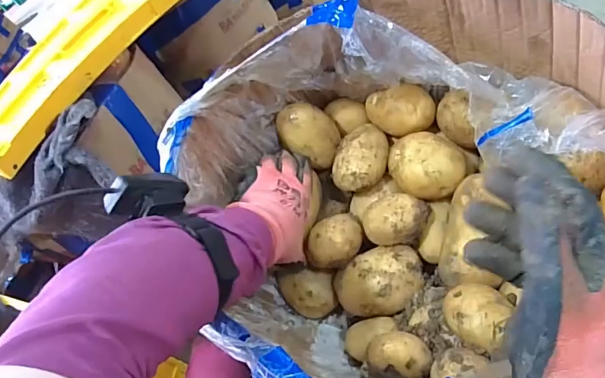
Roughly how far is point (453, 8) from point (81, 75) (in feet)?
1.62

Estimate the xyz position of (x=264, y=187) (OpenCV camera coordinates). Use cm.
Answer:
(-4.0, -0.1, 48.7)

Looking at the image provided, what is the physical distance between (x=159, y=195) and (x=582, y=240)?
299 millimetres

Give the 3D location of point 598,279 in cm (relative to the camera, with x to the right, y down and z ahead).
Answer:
(15.0, 3.8, 20.1)

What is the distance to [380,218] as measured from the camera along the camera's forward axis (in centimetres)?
50.3

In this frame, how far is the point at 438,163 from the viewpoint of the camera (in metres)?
0.49

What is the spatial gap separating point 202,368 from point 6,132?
474 millimetres

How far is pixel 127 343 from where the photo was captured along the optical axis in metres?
0.23

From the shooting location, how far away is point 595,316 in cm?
18.8

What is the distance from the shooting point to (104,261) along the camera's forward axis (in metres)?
0.27

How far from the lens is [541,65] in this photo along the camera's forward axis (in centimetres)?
42.9

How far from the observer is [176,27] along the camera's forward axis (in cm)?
85.5

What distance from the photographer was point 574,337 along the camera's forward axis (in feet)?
0.61

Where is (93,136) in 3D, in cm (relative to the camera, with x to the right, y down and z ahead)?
(-29.4, -8.6, 62.2)

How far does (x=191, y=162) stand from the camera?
459mm
